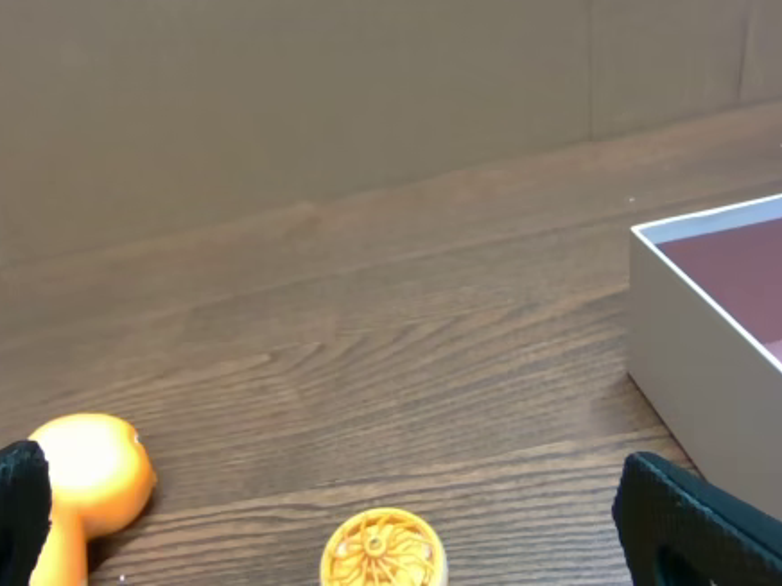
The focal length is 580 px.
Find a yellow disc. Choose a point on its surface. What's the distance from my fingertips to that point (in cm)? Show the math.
Where the fingertips would meet: pixel (332, 471), depth ~ 9.5 cm
Yellow disc: pixel (384, 547), depth ~ 23.7 cm
Forward = object depth - fingertip depth = 23.7 - 9.5 = 14.2 cm
Right of the fingertips ~ 2.0 cm
Down from the fingertips ~ 8.2 cm
Total distance = sqrt(forward**2 + right**2 + down**2) = sqrt(14.2**2 + 2.0**2 + 8.2**2) = 16.5 cm
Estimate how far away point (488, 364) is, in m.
0.35
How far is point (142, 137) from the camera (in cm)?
57.7
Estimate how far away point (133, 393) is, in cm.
40.1
